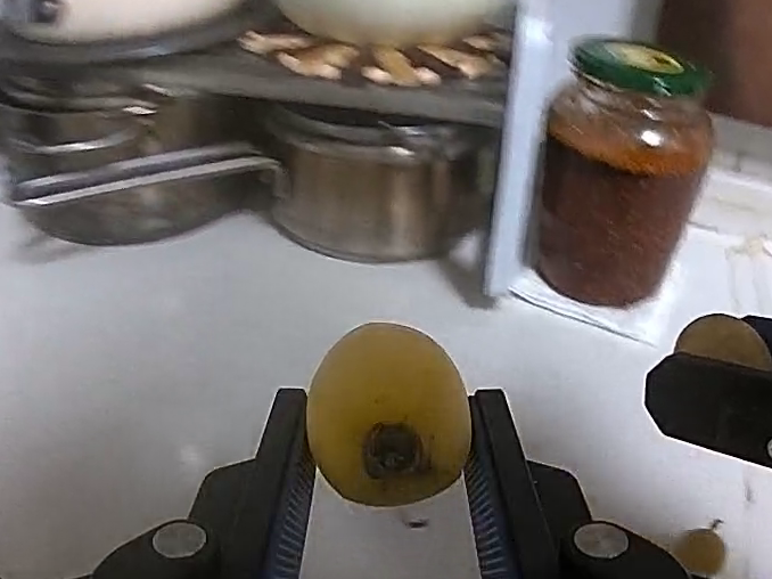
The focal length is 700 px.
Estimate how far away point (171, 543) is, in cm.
7.7
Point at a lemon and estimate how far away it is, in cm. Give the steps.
Pixel: (386, 396)
Opposite edges: (388, 323), (388, 505)
Size in pixels = 505 - 323 = 182 px
Real size ≈ 3.0 cm
Depth = focal length · real size / size in pixels = 700 · 3.0 / 182 = 11.5 cm
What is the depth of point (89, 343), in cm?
35.6
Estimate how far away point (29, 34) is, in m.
0.39
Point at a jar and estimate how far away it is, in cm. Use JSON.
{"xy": [626, 154], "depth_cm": 35.0}
